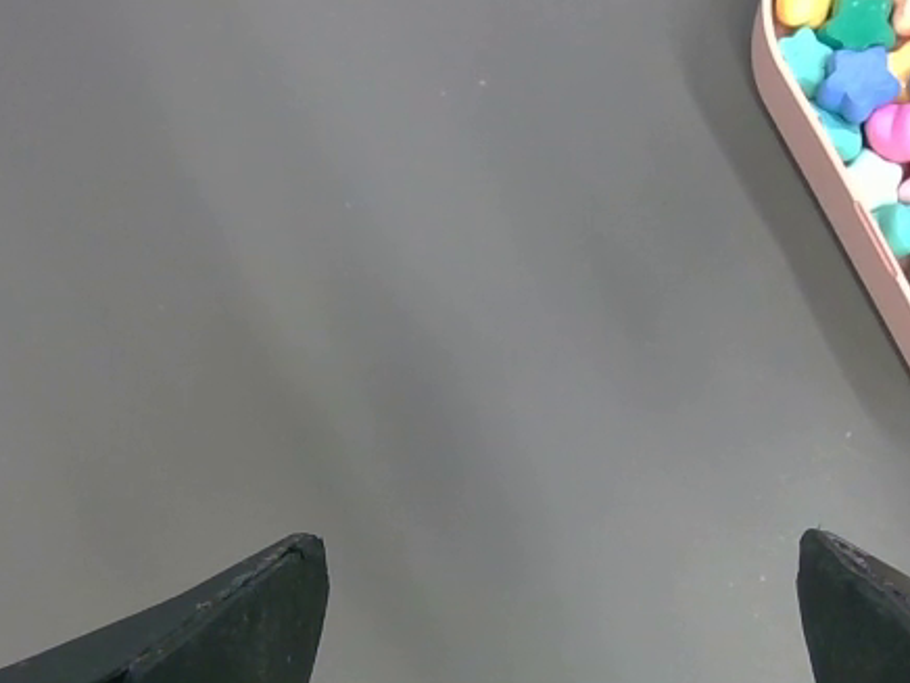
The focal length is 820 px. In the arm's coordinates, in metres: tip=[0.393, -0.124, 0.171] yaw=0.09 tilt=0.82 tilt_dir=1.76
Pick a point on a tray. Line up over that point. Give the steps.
Tray: at (883, 276)
Spot straight below the gripper: (610, 476)
Error right in the picture ≈ 0.086 m
Error up in the picture ≈ 0.066 m
Picture right, in the arm's axes = (cos(yaw), sin(yaw)) = (cos(0.09), sin(0.09)) = (0.996, 0.090)
Picture up, in the arm's axes = (-sin(yaw), cos(yaw)) = (-0.090, 0.996)
Move = error right · picture right + error up · picture up = 0.086 · (0.996, 0.090) + 0.066 · (-0.090, 0.996) = (0.080, 0.073) m
Target = tip + move = (0.393, -0.124) + (0.080, 0.073) = (0.473, -0.051) m
Length of the move = √(0.080² + 0.073²) = 0.108 m
Lined up before the move (within 0.02 m)? 0.108 ≥ 0.02, so no
